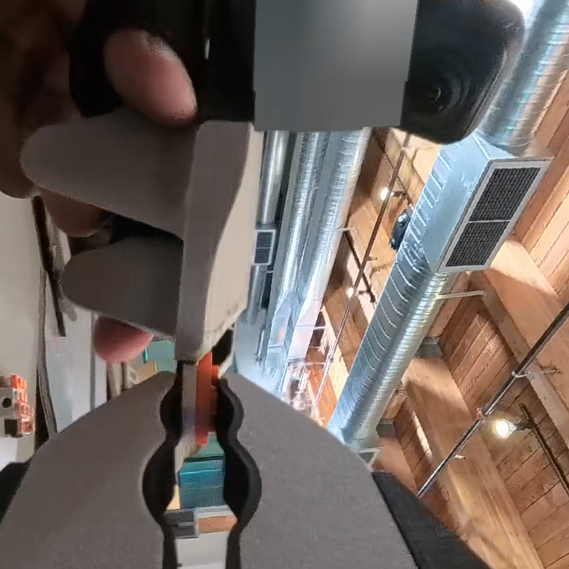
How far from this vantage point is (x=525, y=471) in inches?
150.73

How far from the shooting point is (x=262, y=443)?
99mm

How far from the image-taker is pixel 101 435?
9.5 cm

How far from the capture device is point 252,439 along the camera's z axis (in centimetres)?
9.9

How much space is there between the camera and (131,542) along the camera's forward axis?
0.231ft

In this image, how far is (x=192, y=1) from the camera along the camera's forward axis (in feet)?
0.538

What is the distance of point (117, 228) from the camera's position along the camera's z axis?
18.4cm
